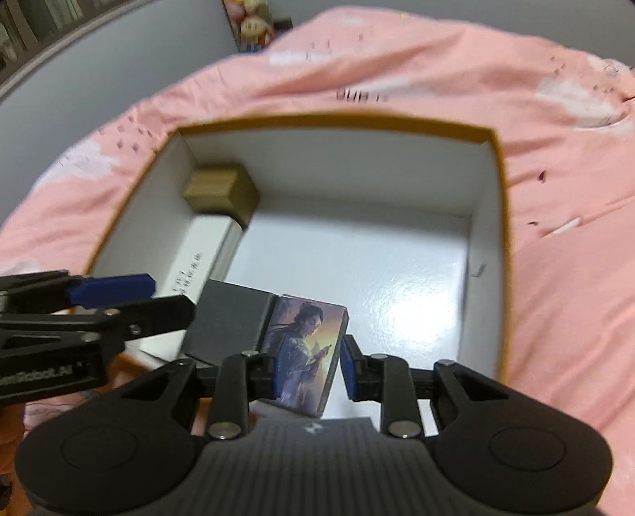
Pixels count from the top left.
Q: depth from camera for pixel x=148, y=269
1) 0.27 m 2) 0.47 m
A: 1
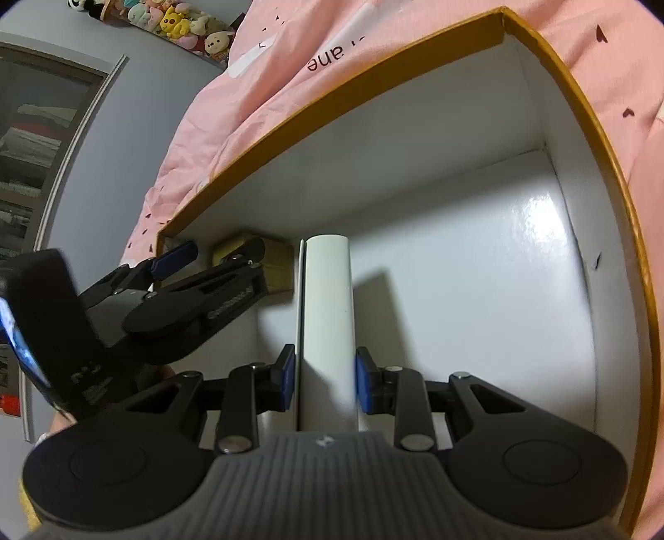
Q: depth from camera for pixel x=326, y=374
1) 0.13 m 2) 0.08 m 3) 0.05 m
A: 1
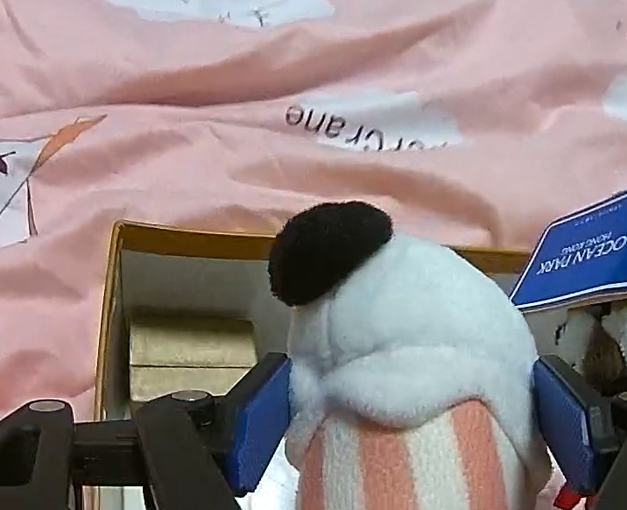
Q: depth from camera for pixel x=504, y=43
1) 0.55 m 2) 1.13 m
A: 1
